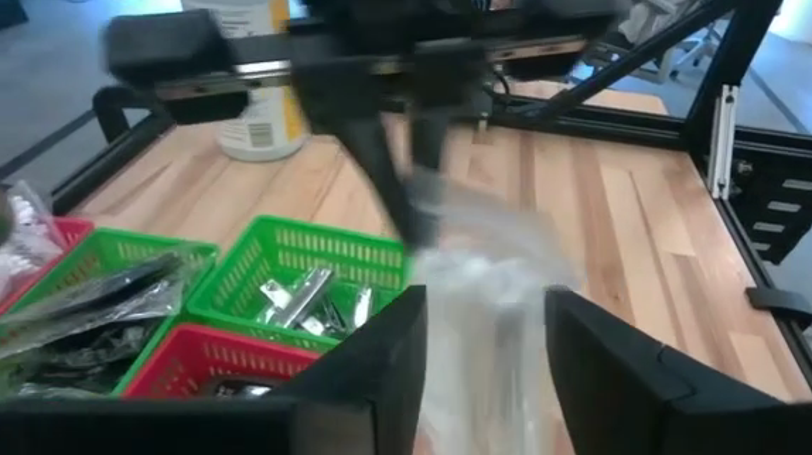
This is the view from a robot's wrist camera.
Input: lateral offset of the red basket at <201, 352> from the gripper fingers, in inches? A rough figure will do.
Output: 7 in left, approximately.
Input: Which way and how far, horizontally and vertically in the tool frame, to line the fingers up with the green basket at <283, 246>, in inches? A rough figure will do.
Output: It's 6 in left and 4 in down.
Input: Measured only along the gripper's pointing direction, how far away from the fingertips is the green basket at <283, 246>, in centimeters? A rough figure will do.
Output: I'd say 29 cm.
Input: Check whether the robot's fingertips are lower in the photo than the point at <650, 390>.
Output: No.
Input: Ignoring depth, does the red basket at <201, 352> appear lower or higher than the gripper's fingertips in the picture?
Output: In the picture, the red basket at <201, 352> appears lower than the gripper's fingertips.
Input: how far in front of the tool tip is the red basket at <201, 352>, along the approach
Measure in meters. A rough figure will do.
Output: Approx. 0.18 m.
